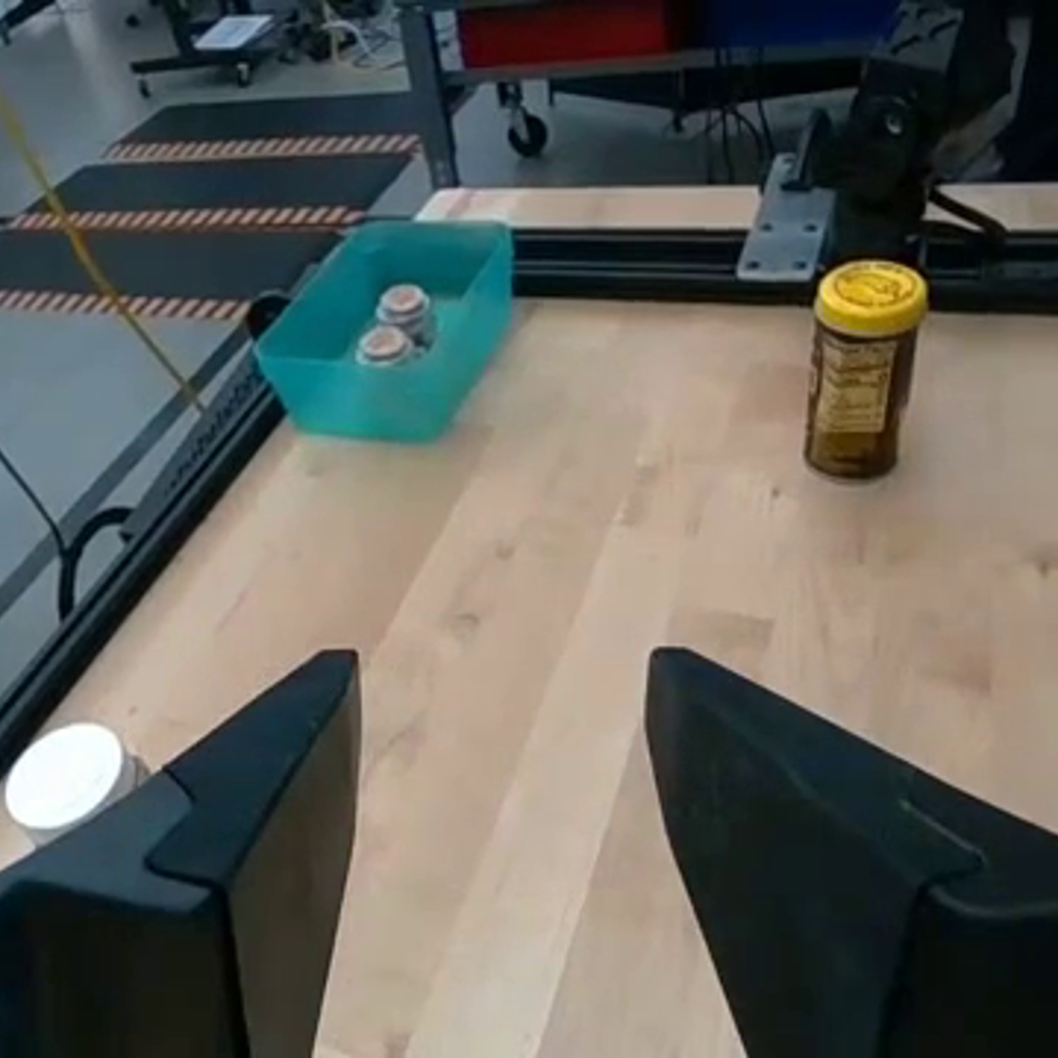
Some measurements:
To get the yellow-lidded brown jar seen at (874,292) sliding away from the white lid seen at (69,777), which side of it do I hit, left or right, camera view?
left
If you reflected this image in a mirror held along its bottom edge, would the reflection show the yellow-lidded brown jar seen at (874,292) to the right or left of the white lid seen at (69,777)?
right
